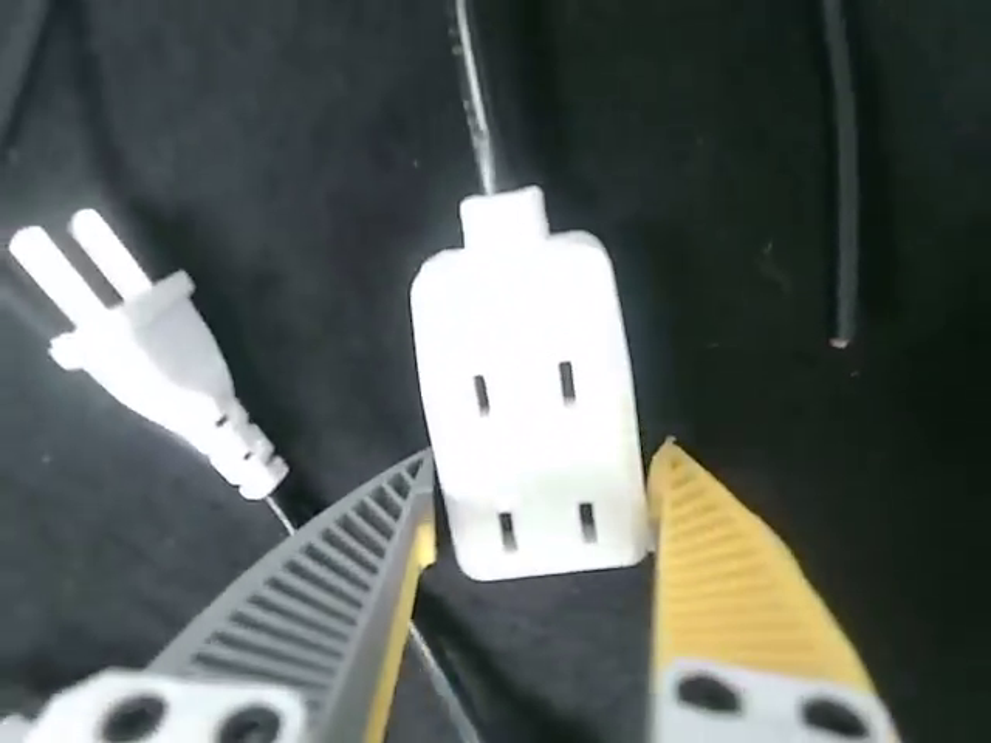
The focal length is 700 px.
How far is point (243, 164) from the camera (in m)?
0.114
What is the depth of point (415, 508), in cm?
10.4
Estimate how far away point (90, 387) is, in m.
0.127
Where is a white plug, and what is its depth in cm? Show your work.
Pixel: (149, 349)
Edges: (117, 400), (190, 299)
Apparent span = sqrt((190 - 117)**2 + (400 - 299)**2) = 125 px
Actual span ~ 1.9 cm
Depth = focal length * actual span / apparent span = 700 * 1.9 / 125 = 10.6 cm
